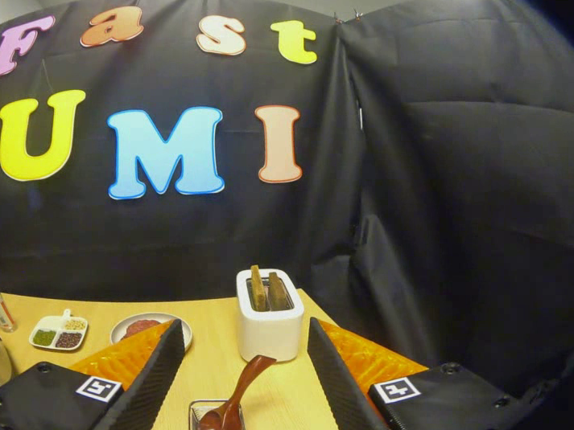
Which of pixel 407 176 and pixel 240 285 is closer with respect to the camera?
pixel 240 285

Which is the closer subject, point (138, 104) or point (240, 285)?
point (240, 285)

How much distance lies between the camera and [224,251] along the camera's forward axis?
0.81 meters

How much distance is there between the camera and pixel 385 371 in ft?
0.27

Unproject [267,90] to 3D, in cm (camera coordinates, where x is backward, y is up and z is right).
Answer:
(-83.0, 50.9, -5.4)

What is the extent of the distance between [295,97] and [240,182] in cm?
43.5

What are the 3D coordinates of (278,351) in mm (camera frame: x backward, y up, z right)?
(-436, -299, -6)

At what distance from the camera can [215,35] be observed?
2.314 ft

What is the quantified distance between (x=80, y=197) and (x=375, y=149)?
104.8 centimetres

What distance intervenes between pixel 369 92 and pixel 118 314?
1.26m

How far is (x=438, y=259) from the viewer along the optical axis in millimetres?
728

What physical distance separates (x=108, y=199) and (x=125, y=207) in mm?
61

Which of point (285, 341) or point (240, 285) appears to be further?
point (240, 285)

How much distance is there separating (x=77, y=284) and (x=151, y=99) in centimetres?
71.2

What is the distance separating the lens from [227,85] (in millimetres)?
756

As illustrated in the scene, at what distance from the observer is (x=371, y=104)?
0.93 metres

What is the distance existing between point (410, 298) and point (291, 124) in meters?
0.81

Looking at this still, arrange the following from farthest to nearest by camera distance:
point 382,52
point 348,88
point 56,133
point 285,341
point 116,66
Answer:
point 348,88 > point 382,52 > point 116,66 > point 56,133 > point 285,341

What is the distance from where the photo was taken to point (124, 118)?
23.89 inches

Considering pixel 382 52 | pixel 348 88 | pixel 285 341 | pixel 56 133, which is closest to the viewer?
pixel 285 341

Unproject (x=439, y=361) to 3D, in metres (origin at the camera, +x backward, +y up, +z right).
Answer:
(-0.632, -0.556, 0.556)

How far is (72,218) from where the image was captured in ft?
1.87

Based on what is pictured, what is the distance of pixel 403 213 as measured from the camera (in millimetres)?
858
